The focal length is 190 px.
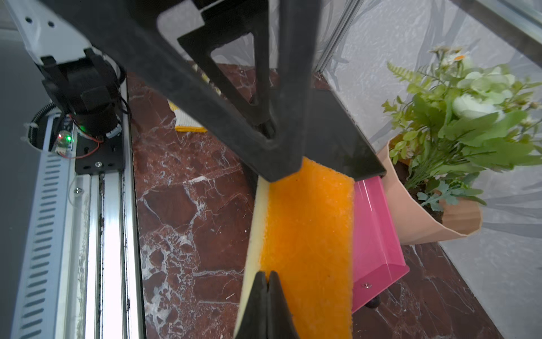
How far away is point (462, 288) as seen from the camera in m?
0.48

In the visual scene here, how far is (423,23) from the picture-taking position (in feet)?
1.73

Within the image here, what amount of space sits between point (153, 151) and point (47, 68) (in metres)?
0.18

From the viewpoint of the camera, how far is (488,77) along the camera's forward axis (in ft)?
0.82

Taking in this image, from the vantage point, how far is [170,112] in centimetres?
46.4

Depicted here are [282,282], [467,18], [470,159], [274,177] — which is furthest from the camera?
[467,18]

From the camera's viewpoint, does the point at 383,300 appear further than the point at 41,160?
Yes

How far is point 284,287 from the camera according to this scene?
0.10 metres

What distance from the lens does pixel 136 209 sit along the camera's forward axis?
345 millimetres

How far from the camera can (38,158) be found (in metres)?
0.33

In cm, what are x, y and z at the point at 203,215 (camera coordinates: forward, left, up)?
(36.8, 11.9, -8.0)

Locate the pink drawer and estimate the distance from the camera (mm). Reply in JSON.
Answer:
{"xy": [373, 235], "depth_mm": 343}

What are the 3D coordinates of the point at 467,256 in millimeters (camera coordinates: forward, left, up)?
(511, -547, -213)

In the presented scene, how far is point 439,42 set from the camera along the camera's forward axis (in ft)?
1.66

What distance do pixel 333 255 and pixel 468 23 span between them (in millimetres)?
676

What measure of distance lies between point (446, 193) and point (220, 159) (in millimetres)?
456

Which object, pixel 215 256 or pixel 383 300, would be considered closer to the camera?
pixel 215 256

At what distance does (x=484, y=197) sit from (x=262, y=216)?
0.66 meters
